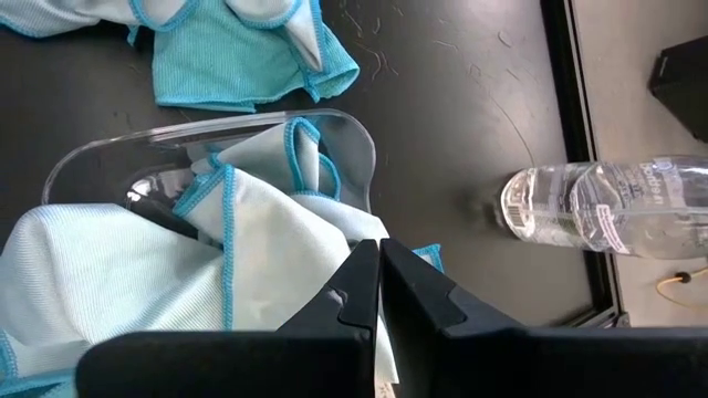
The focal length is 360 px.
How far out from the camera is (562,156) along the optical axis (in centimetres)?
44.0

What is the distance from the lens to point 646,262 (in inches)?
74.87

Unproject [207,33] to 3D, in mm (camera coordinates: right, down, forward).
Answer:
(-104, -117, 257)

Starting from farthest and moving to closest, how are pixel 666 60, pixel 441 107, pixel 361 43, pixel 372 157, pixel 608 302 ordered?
pixel 666 60, pixel 608 302, pixel 441 107, pixel 361 43, pixel 372 157

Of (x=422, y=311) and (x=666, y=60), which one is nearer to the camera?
(x=422, y=311)

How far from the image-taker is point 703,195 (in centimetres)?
25.7

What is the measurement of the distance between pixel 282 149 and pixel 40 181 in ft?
0.567

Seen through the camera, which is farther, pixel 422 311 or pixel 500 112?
pixel 500 112

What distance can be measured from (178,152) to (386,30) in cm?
22.0

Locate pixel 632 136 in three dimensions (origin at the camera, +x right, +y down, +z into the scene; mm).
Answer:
(1454, -313, 1848)

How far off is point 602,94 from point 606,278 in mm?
1698

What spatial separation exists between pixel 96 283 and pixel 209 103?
0.156 meters

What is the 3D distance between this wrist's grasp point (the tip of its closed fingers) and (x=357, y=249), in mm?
16

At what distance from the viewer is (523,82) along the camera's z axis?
1.361 feet

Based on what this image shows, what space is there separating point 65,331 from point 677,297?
8.968 ft

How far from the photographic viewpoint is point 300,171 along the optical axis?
0.228 meters

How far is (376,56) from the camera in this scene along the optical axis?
1.119 feet

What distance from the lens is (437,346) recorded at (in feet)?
0.199

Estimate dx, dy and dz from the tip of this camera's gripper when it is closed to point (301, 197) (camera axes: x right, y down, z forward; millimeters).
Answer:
(-43, -18, 123)

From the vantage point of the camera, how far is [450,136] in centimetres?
37.5

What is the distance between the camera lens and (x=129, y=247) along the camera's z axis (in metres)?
0.182

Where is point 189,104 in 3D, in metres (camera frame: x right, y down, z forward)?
(-0.122, -0.070, 0.270)

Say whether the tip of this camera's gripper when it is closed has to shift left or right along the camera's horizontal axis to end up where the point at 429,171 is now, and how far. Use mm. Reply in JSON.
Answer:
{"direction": "right", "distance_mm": 68}

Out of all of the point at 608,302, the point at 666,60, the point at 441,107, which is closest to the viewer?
the point at 441,107

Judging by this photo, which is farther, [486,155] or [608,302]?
[608,302]

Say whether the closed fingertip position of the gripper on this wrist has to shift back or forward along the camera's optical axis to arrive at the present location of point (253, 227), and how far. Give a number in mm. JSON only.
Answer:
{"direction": "forward", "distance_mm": 88}

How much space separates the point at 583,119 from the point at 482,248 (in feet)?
0.686
